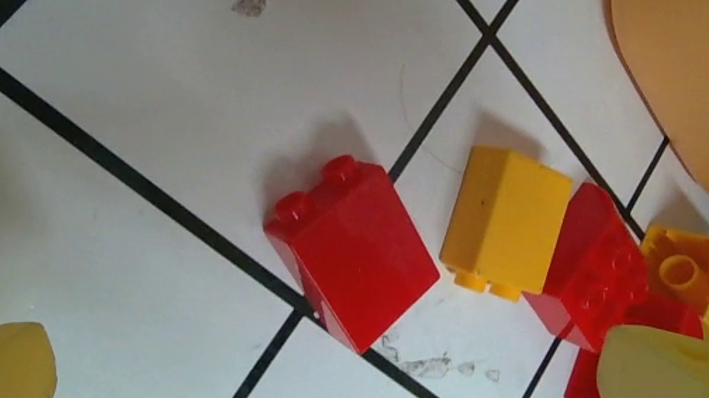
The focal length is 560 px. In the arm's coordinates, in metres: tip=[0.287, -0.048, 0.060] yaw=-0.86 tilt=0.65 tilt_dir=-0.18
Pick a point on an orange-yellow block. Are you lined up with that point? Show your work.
Orange-yellow block: pixel (706, 272)
Spot straight below the gripper: (219, 274)
Gap right in the image ≈ 0.174 m
Gap up in the image ≈ -0.018 m
Image right, in the arm's axes = (cos(yaw), sin(yaw)) = (cos(-0.86), sin(-0.86)) = (0.652, -0.758)
Image up, in the arm's axes = (-sin(yaw), cos(yaw)) = (0.758, 0.652)
Move = gap right · image right + gap up · image up = 0.174 · (0.652, -0.758) + (-0.018) · (0.758, 0.652) = (0.100, -0.144) m
Target = tip + move = (0.287, -0.048) + (0.100, -0.144) = (0.387, -0.192) m
Distance to move = √(0.100² + (-0.144)²) = 0.175 m
Lined up (within 0.02 m)? 0.175 ≥ 0.02, so no
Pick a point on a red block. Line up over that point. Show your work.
Red block: pixel (343, 236)
Spot straight below the gripper: (219, 274)
Gap right in the image ≈ 0.027 m
Gap up in the image ≈ 0.010 m
Image right, in the arm's axes = (cos(yaw), sin(yaw)) = (cos(-0.86), sin(-0.86)) = (0.652, -0.758)
Image up, in the arm's axes = (-sin(yaw), cos(yaw)) = (0.758, 0.652)
Move = gap right · image right + gap up · image up = 0.027 · (0.652, -0.758) + 0.010 · (0.758, 0.652) = (0.025, -0.014) m
Target = tip + move = (0.287, -0.048) + (0.025, -0.014) = (0.312, -0.062) m
Distance to move = √(0.025² + (-0.014)²) = 0.029 m
Lined up before the move (within 0.02 m)? 0.029 ≥ 0.02, so no
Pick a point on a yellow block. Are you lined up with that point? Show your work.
Yellow block: pixel (512, 199)
Spot straight below the gripper: (219, 274)
Gap right in the image ≈ 0.084 m
Gap up in the image ≈ 0.015 m
Image right, in the arm's axes = (cos(yaw), sin(yaw)) = (cos(-0.86), sin(-0.86)) = (0.652, -0.758)
Image up, in the arm's axes = (-sin(yaw), cos(yaw)) = (0.758, 0.652)
Move = gap right · image right + gap up · image up = 0.084 · (0.652, -0.758) + 0.015 · (0.758, 0.652) = (0.066, -0.054) m
Target = tip + move = (0.287, -0.048) + (0.066, -0.054) = (0.353, -0.102) m
Distance to move = √(0.066² + (-0.054)²) = 0.085 m
Lined up (within 0.02 m)? 0.085 ≥ 0.02, so no
